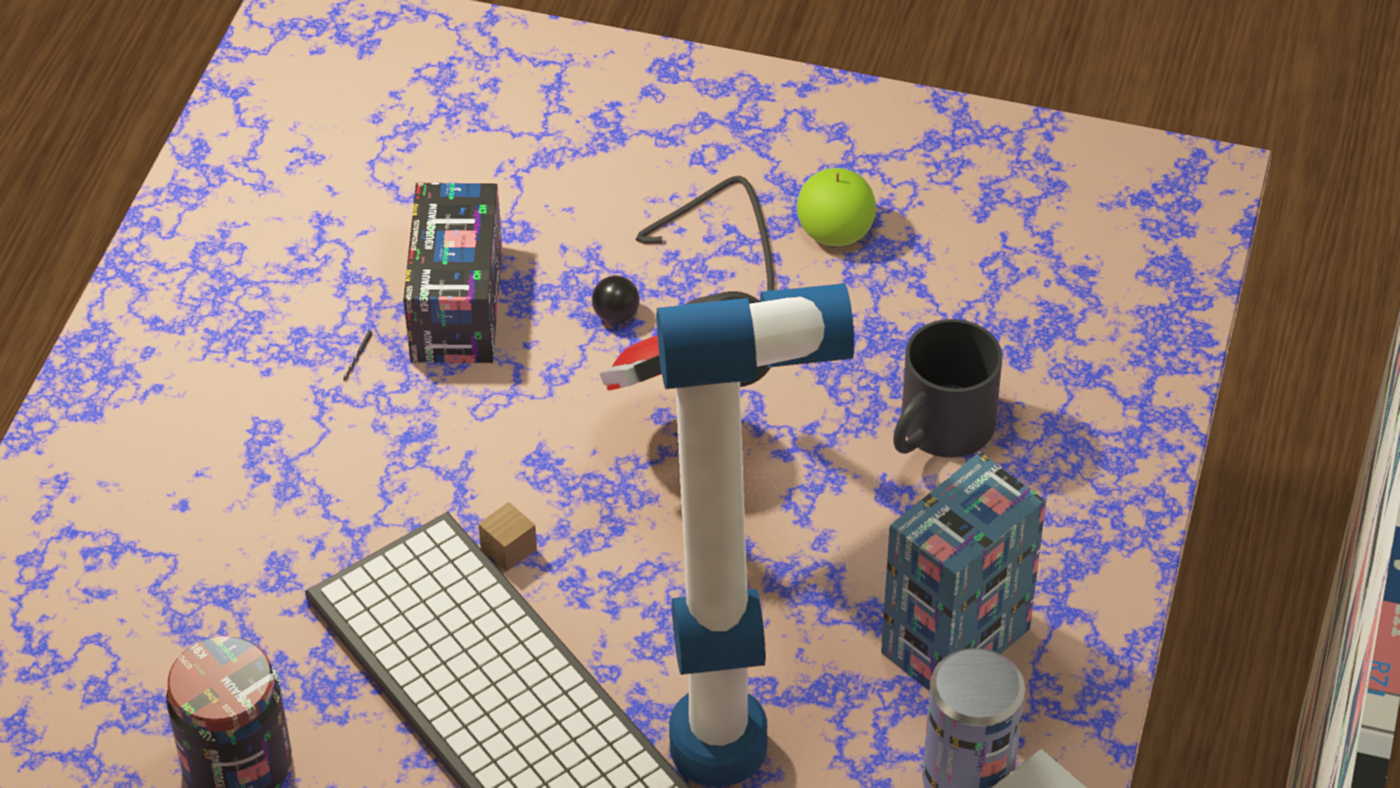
Looking at this photo, what's the depth of point 86,633 in cm? Answer: Close to 238 cm.
Which is the far one, point 846,354 or point 879,138? Answer: Point 879,138 sits farther back.
How far back from the lens is the box at 453,273 in cm? Answer: About 251 cm.
Depth estimate for point 415,550, please. I need it in cm. Answer: Point 415,550 sits about 241 cm away.
What's the distance from my viewpoint to point 877,406 in cm? Answer: The camera is 252 cm from point 877,406.
Say how far the box at 453,273 is from point 879,138. I need it in cm. Answer: Roughly 43 cm.
